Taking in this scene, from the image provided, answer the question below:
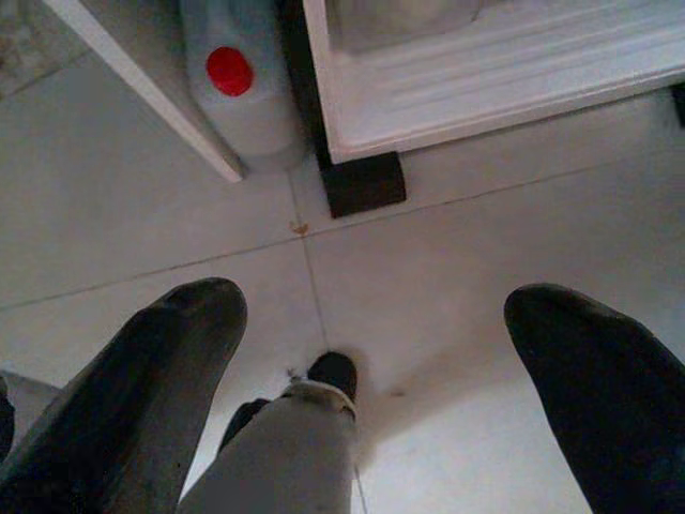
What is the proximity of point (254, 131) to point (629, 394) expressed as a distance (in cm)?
44.5

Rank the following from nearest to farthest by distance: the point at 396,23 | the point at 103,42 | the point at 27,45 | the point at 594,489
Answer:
the point at 594,489
the point at 103,42
the point at 396,23
the point at 27,45

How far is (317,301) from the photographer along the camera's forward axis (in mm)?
598

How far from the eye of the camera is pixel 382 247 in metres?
0.598

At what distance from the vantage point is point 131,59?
0.313 m

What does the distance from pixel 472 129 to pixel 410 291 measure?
0.227 m

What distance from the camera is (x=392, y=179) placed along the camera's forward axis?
1.854 feet

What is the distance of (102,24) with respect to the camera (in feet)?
0.907

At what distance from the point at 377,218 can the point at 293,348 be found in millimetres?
212

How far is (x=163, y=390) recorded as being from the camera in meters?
0.065

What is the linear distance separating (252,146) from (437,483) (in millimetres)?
484

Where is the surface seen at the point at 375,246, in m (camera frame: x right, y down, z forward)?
(0.044, -0.007, 0.599)

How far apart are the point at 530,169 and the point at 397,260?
21.9 cm

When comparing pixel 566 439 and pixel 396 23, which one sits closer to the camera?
pixel 566 439

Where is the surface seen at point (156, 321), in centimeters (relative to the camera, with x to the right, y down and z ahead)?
(-3.1, 1.2, 7.3)

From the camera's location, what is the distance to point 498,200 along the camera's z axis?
23.26 inches

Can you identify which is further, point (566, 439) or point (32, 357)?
point (32, 357)

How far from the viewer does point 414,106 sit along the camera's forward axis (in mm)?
523

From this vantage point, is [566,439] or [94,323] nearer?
[566,439]

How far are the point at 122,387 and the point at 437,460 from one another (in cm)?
58.6

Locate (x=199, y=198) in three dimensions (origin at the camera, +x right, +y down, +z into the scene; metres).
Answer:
(-0.205, -0.076, 0.619)

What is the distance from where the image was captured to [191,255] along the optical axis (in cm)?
61.2

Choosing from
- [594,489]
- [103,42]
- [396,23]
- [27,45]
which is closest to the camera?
[594,489]
